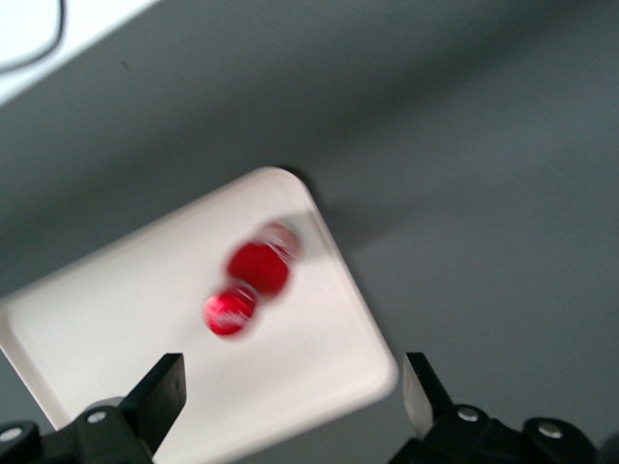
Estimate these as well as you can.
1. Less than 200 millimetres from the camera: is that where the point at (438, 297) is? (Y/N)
N
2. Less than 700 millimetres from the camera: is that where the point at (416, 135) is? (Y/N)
Y
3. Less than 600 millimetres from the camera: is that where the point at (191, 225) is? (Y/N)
Y
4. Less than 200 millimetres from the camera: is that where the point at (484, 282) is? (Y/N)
N
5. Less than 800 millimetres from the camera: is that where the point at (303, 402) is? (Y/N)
Y
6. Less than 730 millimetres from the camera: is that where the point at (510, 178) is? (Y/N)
Y
